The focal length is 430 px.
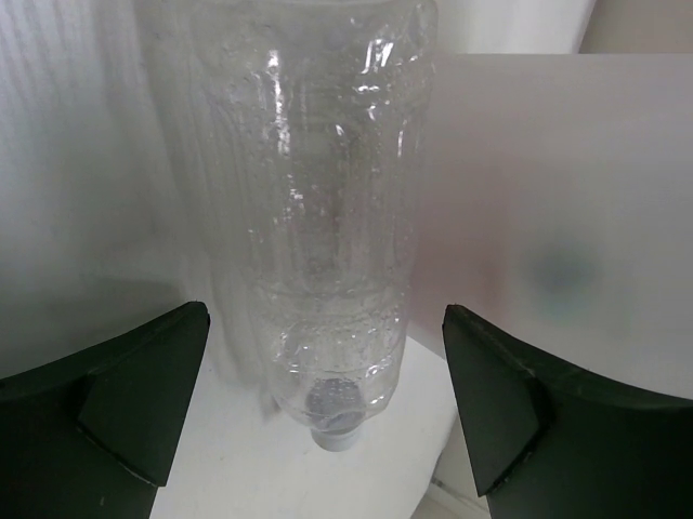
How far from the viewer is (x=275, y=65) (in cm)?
12.4

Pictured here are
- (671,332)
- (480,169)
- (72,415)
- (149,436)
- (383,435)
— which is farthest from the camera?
(383,435)

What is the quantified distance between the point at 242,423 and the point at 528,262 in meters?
0.153

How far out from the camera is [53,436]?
73mm

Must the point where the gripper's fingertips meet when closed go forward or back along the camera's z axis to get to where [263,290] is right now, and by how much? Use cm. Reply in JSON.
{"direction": "forward", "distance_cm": 2.3}

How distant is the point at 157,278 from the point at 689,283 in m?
0.165

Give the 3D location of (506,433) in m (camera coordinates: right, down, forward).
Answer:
(0.036, 0.037, 0.091)

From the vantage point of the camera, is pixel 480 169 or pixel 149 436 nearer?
pixel 149 436

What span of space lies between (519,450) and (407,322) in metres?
0.122

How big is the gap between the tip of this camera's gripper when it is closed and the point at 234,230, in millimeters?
45

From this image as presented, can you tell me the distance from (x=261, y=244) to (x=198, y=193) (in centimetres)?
3.2

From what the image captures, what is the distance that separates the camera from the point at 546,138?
5.99 inches

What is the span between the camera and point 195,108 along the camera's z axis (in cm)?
12.6

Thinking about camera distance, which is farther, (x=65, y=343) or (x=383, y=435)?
(x=383, y=435)

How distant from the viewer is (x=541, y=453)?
0.075 m

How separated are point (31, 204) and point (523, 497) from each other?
126 mm

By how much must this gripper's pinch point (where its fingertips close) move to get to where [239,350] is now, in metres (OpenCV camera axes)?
(-0.038, 0.022, 0.039)

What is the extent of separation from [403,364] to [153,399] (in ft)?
1.047

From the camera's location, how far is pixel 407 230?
7.06 inches

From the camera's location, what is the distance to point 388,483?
552mm

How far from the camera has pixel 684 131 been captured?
134 mm

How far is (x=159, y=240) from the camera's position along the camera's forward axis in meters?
0.133

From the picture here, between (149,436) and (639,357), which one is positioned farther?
(639,357)

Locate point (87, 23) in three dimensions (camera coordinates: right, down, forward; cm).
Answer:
(-5.7, -5.5, 9.6)

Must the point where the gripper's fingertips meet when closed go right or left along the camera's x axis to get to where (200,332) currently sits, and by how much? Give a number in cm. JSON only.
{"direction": "left", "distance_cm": 4.2}

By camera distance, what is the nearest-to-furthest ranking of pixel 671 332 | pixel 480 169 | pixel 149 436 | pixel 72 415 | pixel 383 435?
1. pixel 72 415
2. pixel 149 436
3. pixel 671 332
4. pixel 480 169
5. pixel 383 435

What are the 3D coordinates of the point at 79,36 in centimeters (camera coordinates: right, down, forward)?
(-5.9, -5.2, 9.5)
